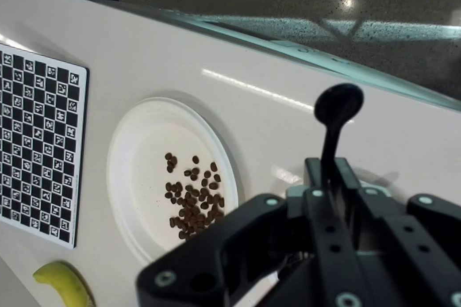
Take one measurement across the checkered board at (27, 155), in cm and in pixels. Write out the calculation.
Actual size: about 29.6 cm
Endpoints: (23, 228), (34, 53)
Size in pixels = sqrt((34 - 23)^2 + (228 - 53)^2) = 175 px
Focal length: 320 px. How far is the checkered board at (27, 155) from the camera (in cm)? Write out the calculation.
Depth = focal length * actual size / size in pixels = 320 * 29.6 / 175 = 54.1 cm
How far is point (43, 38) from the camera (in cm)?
52.3
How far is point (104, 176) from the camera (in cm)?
47.0
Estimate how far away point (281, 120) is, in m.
0.303
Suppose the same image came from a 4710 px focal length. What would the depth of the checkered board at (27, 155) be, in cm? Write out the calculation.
Depth = focal length * actual size / size in pixels = 4710 * 29.6 / 175 = 796.7 cm
